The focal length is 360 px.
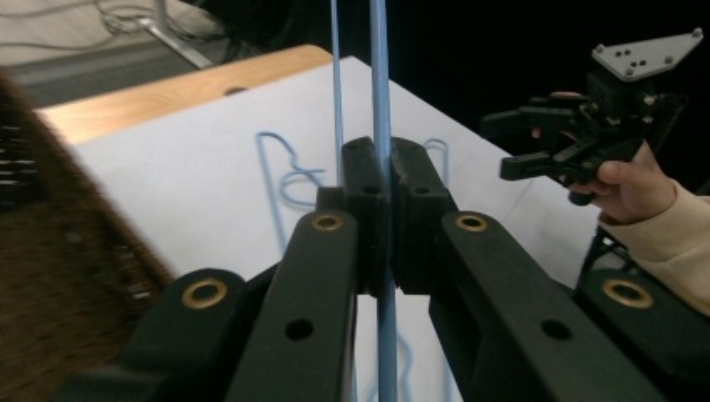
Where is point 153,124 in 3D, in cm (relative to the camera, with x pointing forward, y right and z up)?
(42.5, -23.6, 8.9)

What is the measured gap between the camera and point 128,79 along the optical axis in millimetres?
1522

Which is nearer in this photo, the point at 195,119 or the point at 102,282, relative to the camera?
the point at 102,282

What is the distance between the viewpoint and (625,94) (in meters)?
0.310

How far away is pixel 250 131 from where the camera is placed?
1.518ft

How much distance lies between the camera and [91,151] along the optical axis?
0.373m

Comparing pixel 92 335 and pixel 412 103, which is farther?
pixel 412 103

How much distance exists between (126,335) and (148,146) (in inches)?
8.58

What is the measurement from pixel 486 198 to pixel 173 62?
1.708 metres

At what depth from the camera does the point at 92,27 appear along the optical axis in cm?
171.8

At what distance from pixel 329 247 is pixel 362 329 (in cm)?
26.7

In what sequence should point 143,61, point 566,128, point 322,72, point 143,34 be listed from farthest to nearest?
point 143,34 → point 143,61 → point 322,72 → point 566,128

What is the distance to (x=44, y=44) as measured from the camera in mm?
1531

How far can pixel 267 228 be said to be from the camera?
1.198 feet

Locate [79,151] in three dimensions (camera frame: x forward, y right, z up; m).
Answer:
(0.369, -0.281, 0.050)

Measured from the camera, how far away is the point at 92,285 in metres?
0.280

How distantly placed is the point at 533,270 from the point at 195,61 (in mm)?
1912

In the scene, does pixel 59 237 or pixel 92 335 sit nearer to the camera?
pixel 92 335

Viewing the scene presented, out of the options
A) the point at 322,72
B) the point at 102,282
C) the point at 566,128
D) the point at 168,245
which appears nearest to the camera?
the point at 102,282

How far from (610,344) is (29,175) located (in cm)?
41.6

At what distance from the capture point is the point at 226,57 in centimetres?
178.4

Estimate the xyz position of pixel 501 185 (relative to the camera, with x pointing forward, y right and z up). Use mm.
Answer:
(524, 215, 22)

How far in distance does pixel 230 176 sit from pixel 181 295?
14.08 inches
